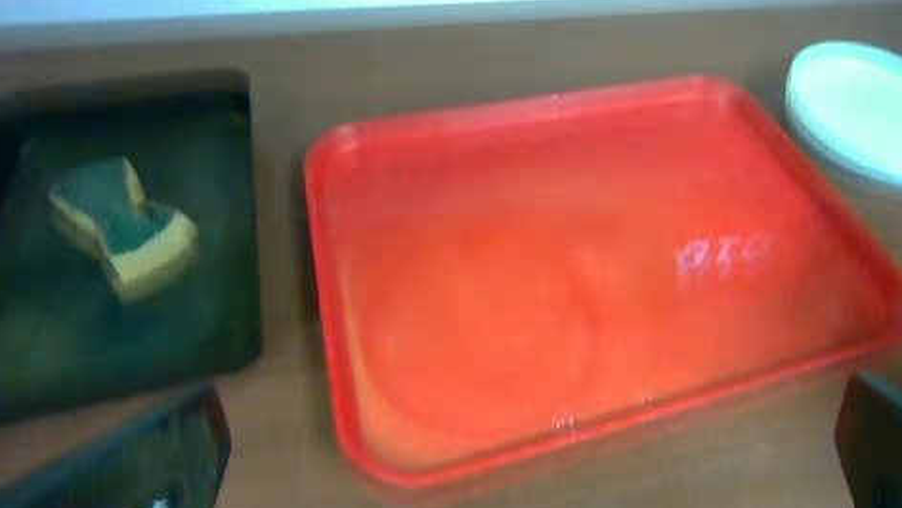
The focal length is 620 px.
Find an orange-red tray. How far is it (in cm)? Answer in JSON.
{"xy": [597, 258], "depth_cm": 45.9}
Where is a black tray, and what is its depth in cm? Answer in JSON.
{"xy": [41, 346], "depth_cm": 37.1}
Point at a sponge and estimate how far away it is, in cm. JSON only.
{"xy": [128, 230], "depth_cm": 40.5}
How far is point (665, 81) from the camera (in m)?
0.629
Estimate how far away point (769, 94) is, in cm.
63.1
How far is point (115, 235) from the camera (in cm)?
40.3
